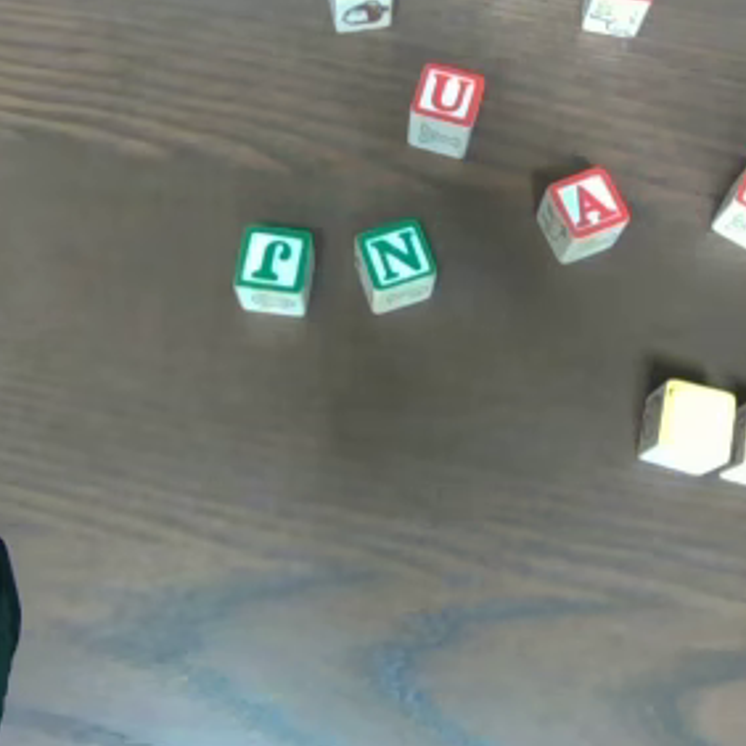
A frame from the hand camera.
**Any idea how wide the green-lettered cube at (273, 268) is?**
3.1 centimetres

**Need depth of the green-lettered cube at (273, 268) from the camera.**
37.3 centimetres

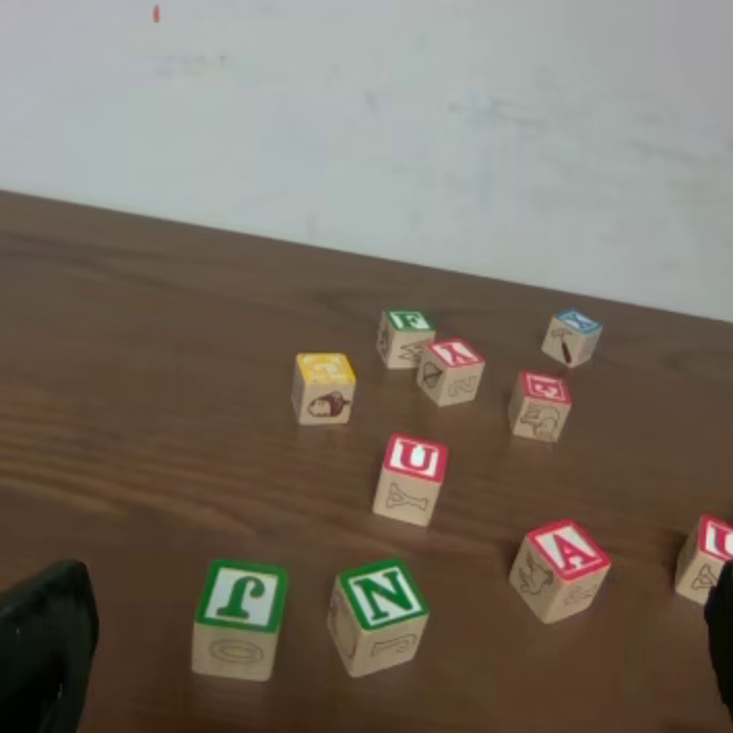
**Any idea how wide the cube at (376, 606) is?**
4.1 centimetres

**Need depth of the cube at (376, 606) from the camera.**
25.5 centimetres

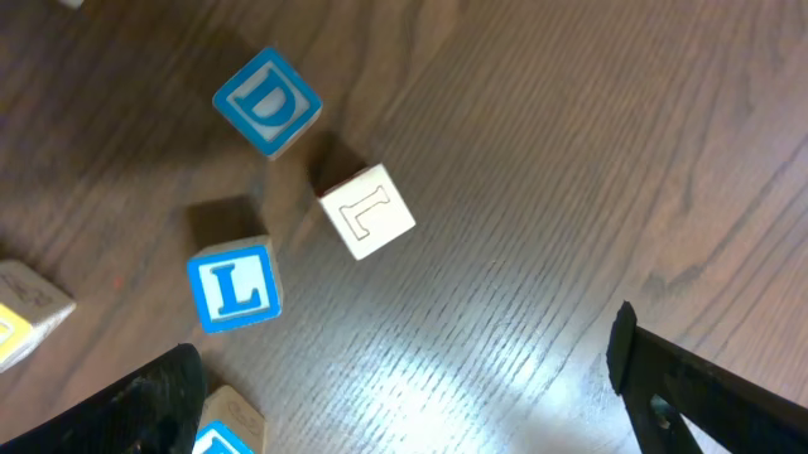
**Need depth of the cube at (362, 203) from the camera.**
17.0 centimetres

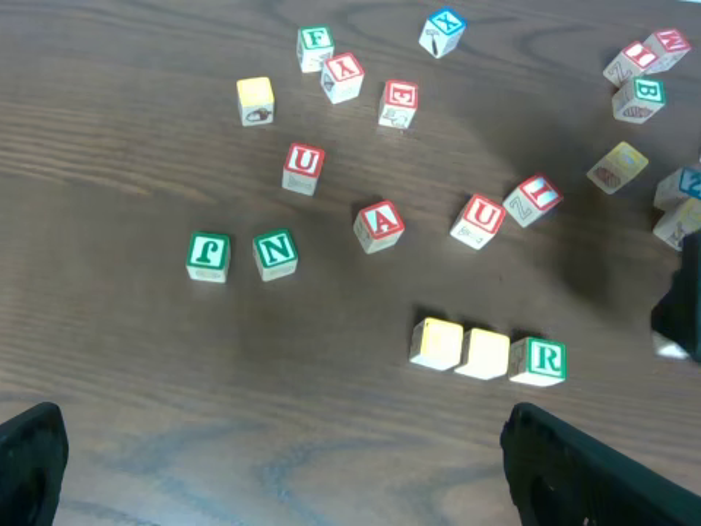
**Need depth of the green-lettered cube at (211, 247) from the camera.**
37.5 centimetres

